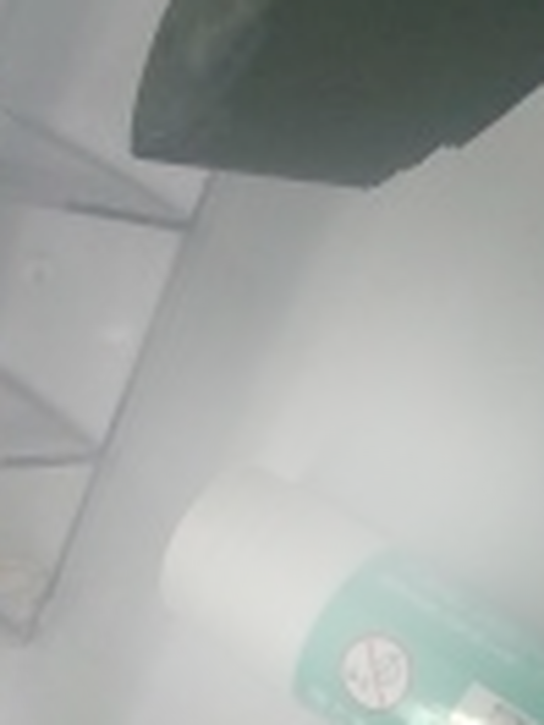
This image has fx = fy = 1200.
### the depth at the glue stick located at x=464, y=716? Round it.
The depth is 14 centimeters.

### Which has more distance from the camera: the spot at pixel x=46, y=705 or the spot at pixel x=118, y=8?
The spot at pixel x=46, y=705 sits farther back.

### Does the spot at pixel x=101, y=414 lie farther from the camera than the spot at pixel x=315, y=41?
yep

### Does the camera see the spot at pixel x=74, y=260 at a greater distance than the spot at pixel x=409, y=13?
yep

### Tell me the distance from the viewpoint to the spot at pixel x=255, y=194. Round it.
The depth is 19 centimeters.

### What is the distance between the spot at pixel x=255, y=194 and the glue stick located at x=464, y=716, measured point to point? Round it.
Around 9 centimeters.

